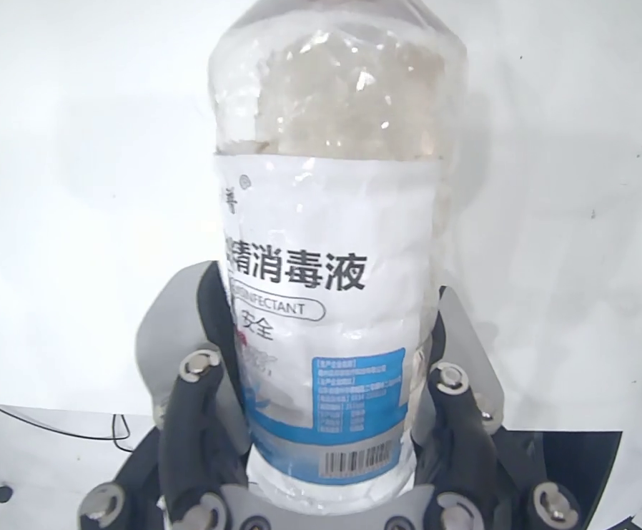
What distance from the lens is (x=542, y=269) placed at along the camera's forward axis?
5.28 inches

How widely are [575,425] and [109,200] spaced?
0.799ft

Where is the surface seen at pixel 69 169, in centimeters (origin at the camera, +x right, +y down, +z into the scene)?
(-9.5, -3.6, 13.1)

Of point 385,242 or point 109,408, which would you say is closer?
point 385,242

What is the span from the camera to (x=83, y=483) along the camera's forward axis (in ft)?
3.800

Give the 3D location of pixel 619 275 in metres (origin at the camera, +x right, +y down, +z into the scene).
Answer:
(0.124, 0.004, 0.133)

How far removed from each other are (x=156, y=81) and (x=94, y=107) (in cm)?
2.6

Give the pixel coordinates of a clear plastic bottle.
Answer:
[330,147]

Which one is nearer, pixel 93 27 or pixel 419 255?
pixel 419 255

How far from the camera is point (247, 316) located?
0.284 feet

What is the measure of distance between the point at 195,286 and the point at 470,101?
0.109 metres

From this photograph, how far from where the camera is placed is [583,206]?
0.408ft

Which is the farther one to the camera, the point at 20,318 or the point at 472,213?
the point at 20,318

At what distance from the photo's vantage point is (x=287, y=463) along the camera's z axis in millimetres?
94

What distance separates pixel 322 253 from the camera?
0.071 metres

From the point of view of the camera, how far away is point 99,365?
0.165m

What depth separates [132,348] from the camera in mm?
160

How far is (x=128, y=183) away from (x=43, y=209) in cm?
4.0
